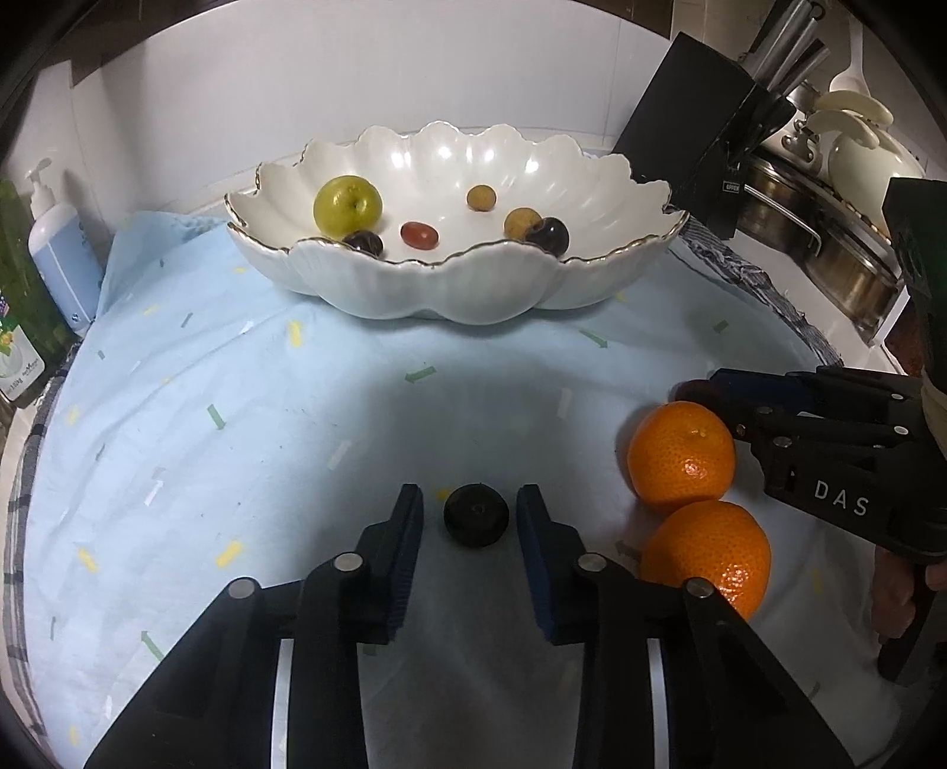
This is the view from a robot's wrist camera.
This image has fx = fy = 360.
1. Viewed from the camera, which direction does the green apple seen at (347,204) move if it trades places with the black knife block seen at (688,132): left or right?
right
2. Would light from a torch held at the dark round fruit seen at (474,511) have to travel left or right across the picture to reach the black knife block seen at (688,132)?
right
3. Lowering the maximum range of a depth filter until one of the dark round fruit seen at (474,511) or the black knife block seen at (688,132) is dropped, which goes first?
the black knife block
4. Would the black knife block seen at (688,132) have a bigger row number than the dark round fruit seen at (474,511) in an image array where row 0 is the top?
no
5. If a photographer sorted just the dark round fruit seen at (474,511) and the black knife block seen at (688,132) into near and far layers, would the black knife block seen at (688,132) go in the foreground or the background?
the background
